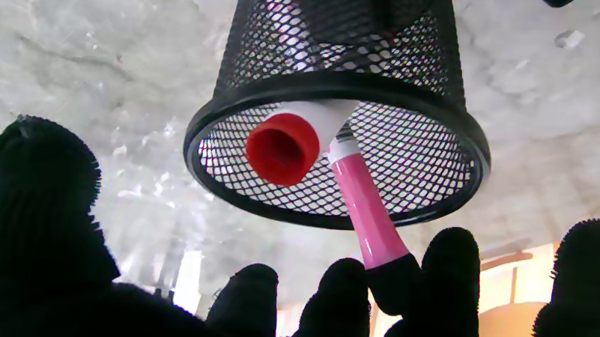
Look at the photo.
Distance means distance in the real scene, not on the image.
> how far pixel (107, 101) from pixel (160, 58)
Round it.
7 cm
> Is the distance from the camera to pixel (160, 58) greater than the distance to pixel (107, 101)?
nope
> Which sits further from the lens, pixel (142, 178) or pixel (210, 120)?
pixel (142, 178)
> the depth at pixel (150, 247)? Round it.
63 cm
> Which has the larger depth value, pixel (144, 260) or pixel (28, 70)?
pixel (144, 260)
